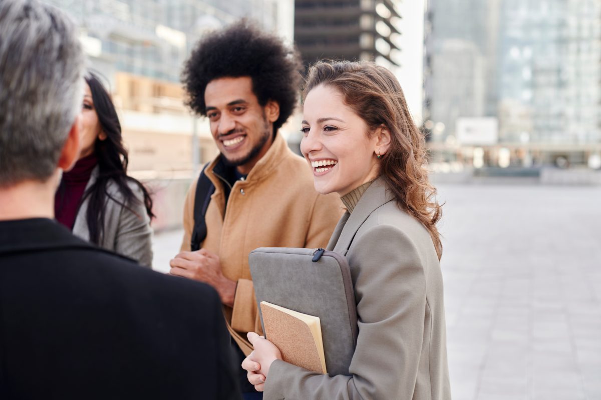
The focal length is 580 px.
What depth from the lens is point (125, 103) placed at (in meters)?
43.4

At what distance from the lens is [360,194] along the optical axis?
5.95ft

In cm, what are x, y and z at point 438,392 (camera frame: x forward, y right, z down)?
(163, 39, 55)

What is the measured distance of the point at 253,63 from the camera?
8.71ft

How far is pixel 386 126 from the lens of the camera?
5.83 feet

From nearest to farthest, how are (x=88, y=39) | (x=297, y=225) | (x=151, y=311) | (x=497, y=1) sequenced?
(x=151, y=311), (x=297, y=225), (x=88, y=39), (x=497, y=1)

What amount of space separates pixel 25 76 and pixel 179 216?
13.4m

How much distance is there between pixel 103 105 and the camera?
99.2 inches

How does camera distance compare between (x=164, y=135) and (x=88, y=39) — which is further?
(x=164, y=135)

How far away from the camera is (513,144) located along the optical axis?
257 feet

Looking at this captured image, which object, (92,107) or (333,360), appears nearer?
(333,360)

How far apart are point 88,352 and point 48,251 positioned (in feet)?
0.51

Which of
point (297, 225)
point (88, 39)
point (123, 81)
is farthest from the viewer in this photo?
point (123, 81)

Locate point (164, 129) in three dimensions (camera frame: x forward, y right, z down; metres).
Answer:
(44.53, -10.57, -5.43)

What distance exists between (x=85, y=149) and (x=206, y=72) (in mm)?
654

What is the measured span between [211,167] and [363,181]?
944 mm

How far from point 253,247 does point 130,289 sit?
1491 mm

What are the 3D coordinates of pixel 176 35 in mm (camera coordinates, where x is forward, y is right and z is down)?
(45281, -9761, -12975)

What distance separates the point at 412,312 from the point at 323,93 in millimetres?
731

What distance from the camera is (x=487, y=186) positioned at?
4088 centimetres

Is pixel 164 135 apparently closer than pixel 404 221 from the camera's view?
No

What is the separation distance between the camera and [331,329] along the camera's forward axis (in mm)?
1541

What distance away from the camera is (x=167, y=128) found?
45062 millimetres
